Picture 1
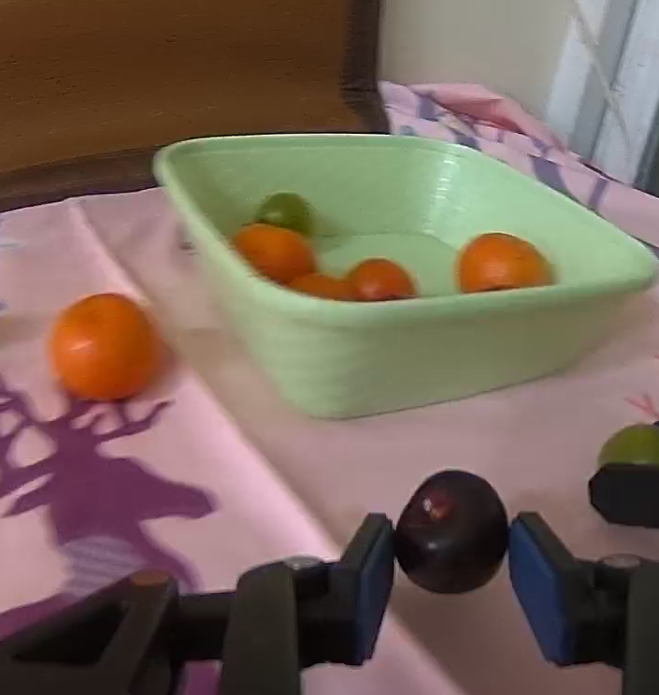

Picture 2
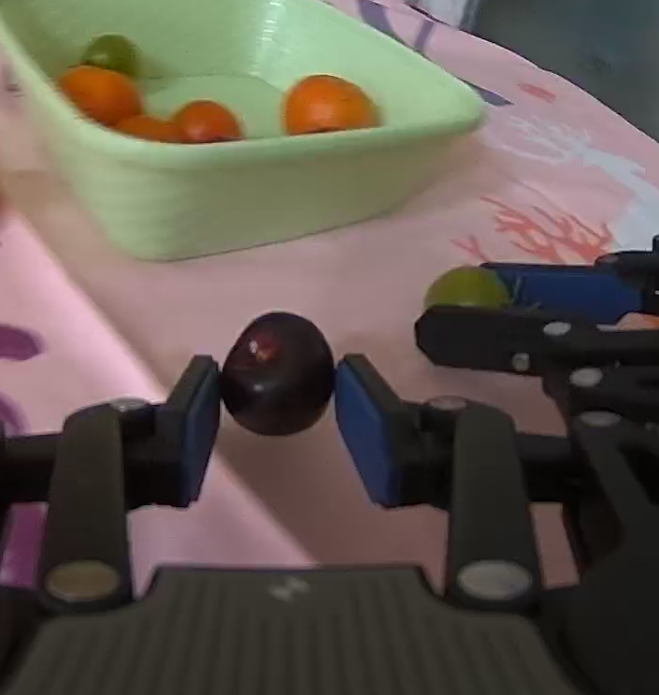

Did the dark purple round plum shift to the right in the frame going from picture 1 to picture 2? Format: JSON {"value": "no"}
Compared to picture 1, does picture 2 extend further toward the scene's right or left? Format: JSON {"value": "right"}
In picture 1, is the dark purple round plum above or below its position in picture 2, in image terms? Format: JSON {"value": "below"}
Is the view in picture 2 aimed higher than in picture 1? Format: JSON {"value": "no"}
